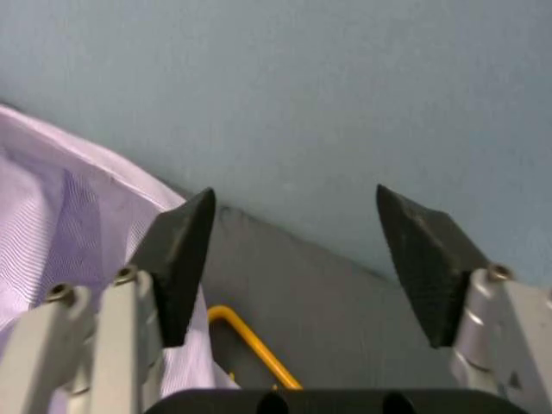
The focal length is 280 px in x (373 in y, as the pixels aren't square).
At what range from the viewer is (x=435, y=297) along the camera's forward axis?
0.10 meters

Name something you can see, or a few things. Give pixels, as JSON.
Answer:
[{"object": "thin curved yellow rod", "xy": [250, 341]}]

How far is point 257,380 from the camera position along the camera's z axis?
1.015 feet

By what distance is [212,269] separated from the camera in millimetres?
411
